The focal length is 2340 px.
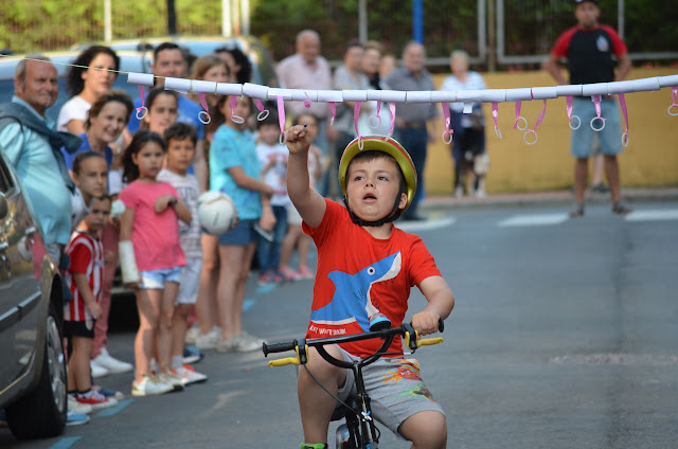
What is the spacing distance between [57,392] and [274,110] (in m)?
10.5

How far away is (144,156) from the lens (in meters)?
15.2

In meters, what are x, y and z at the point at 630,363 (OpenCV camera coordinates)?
(1.95, 0.93, 15.62)

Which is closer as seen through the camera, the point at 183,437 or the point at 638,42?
the point at 183,437

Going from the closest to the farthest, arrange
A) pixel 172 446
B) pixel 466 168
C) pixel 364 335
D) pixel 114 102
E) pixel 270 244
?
pixel 364 335
pixel 172 446
pixel 114 102
pixel 270 244
pixel 466 168

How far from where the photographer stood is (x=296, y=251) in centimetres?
2977

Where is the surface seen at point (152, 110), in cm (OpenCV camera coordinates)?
(-136, -83, 1705)

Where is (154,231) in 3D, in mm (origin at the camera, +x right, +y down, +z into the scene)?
(-1187, 44, 15031)

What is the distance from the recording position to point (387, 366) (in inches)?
335

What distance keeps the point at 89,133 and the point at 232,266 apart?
7.27ft

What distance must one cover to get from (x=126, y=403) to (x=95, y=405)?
0.82 feet

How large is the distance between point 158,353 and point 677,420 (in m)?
4.04

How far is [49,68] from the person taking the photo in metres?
14.2

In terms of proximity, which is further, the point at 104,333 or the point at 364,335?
the point at 104,333

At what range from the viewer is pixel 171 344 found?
50.4 feet

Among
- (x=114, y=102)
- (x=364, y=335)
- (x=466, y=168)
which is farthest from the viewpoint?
(x=466, y=168)

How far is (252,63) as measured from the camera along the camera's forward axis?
25328mm

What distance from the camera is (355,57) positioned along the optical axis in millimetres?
32062

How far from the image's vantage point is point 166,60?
1845 centimetres

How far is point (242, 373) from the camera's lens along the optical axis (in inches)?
635

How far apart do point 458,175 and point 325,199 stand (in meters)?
31.2

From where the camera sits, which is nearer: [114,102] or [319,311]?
[319,311]

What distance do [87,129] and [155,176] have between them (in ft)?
2.42
